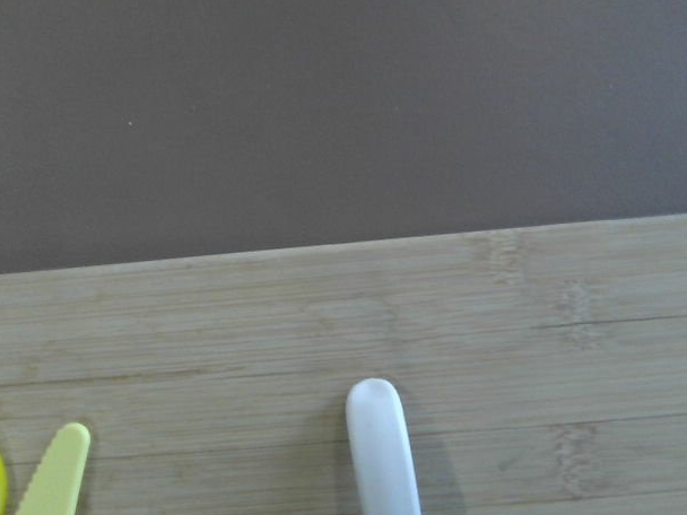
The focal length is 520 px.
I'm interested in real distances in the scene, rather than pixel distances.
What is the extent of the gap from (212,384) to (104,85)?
0.128 m

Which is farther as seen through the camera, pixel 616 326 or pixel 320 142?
pixel 320 142

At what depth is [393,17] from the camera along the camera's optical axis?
208mm

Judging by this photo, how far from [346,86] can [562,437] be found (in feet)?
0.478

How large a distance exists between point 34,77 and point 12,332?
10.4 centimetres

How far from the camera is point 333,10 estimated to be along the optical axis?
0.687 feet

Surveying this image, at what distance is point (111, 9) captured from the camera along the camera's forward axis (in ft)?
0.704

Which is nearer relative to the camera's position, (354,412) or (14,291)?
(354,412)

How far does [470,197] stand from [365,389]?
0.081m

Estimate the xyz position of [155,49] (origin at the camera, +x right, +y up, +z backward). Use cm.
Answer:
(-7.5, 8.3, -21.0)

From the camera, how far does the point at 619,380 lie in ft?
0.541

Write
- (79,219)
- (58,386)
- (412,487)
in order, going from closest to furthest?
(412,487) → (58,386) → (79,219)

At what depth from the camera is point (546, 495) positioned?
160mm

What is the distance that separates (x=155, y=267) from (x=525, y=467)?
0.448 ft

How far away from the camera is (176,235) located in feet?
0.646

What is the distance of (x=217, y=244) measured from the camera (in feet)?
0.642

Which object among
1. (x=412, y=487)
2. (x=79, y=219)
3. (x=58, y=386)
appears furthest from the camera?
(x=79, y=219)

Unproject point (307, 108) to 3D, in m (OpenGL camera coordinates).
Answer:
(-0.014, 0.057, -0.203)

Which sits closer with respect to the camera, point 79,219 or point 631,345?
point 631,345

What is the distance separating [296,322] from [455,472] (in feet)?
0.226

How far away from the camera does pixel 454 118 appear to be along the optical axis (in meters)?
0.200

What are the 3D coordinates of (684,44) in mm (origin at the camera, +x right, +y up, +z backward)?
(131, 82, -200)

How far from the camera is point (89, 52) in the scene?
0.212 m
